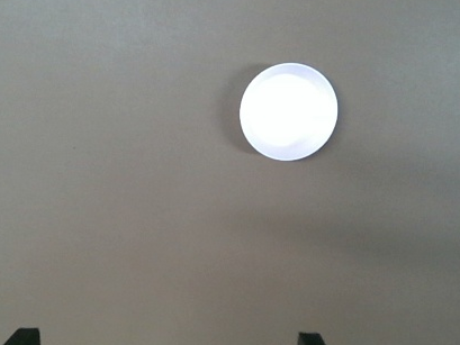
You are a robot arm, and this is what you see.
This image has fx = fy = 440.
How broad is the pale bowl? 123 mm
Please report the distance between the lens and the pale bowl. 581 mm
